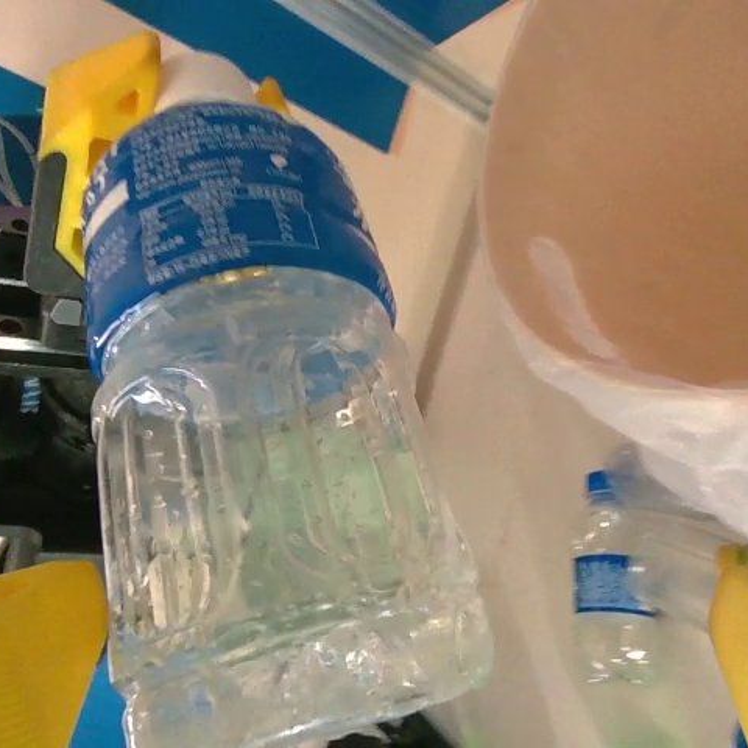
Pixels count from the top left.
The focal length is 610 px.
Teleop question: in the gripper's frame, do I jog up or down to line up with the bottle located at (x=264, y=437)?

up

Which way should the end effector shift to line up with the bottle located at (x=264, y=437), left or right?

left

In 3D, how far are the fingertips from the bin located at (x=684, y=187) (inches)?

12.8

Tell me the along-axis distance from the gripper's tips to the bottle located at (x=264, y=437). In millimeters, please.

8

